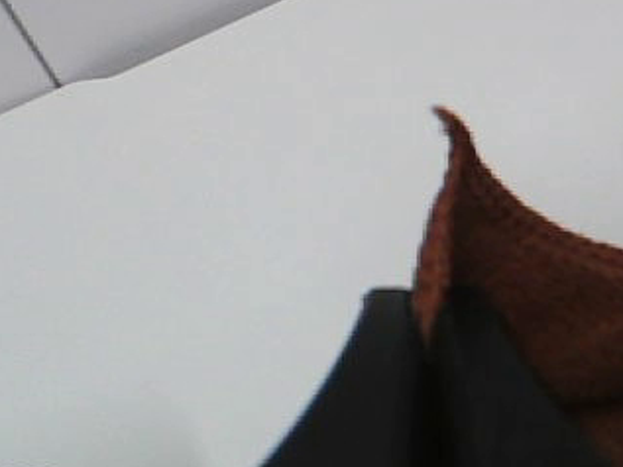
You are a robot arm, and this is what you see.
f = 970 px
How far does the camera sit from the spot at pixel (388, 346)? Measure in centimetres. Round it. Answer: 10cm
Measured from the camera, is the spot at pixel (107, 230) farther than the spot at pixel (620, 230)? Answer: Yep
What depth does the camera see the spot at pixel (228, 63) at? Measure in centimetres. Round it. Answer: 108cm
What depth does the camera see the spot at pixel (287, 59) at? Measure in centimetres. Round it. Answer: 106cm
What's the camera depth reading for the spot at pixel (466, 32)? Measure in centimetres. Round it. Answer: 100cm
